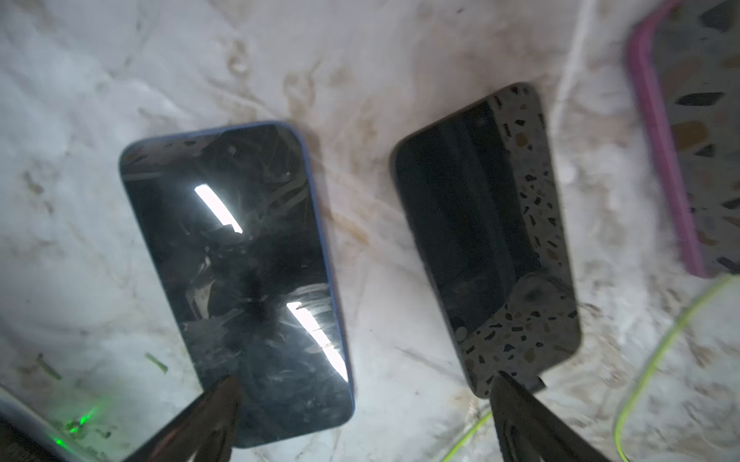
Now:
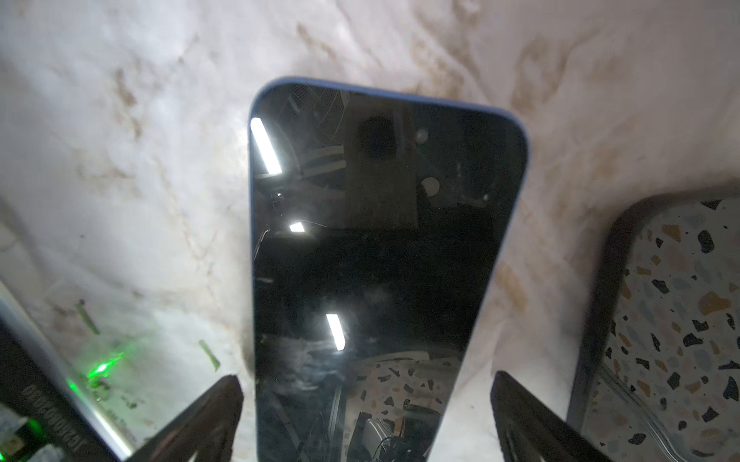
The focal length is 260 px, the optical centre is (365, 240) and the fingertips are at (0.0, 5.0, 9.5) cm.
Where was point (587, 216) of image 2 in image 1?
[375, 165]
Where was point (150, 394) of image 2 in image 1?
[119, 417]
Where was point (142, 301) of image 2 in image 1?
[89, 337]
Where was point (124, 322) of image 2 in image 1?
[79, 360]
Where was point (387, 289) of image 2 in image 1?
[255, 255]
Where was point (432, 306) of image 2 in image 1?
[291, 257]
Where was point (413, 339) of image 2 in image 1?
[290, 286]
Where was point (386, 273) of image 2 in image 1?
[247, 244]
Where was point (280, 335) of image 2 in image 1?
[197, 320]
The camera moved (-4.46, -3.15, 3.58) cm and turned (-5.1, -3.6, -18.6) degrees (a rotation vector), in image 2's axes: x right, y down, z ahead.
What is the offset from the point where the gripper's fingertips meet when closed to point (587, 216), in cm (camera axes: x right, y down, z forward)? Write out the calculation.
In image 1: (375, 165)
Lens distortion: small
Without the rotation = (375, 165) rotated by (5.1, 3.6, 18.6) degrees = (420, 149)
Shift in x = 420 - 587 = -167 px
Pixels from centre = 420 - 365 = 55 px
Depth = (focal length * move right - pixels from centre * move ahead) / shift = (260 * (-4.46) - 55 * 3.58) / (-167) = (-1159.6 - 196.9) / (-167) = -1356.5 / (-167) = 8.1 cm
Right of the camera = (x - centre x) * depth / focal length = (587 - 365) * 8.1 / 260 = 6.9 cm
Down from the camera = (y - centre y) * depth / focal length = (216 - 240) * 8.1 / 260 = -0.7 cm
From the fingertips = (right, down, depth) - fingertips = (6.9, -0.7, 8.1) - (0.0, 5.0, 9.5) = (6.9, -5.7, -1.4) cm
Between the fingers? no
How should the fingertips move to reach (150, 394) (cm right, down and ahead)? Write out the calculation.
In image 1: (119, 417)
Lens distortion: small
Without the rotation = (119, 417) rotated by (5.1, 3.6, 18.6) degrees = (122, 302)
Shift in y = 302 - 394 = -92 px
Pixels from centre = 302 - 240 = 62 px
Depth = (focal length * move down - pixels from centre * move ahead) / shift = (260 * (-3.15) - 62 * 3.58) / (-92) = (-819 - 221.96) / (-92) = -1040.96 / (-92) = 11.3 cm
Right of the camera: about -9.4 cm
Down from the camera: about 6.3 cm
From the fingertips = (right, down, depth) - fingertips = (-9.4, 6.3, 11.3) - (0.0, 5.0, 9.5) = (-9.4, 1.3, 1.8) cm
Between the fingers? no
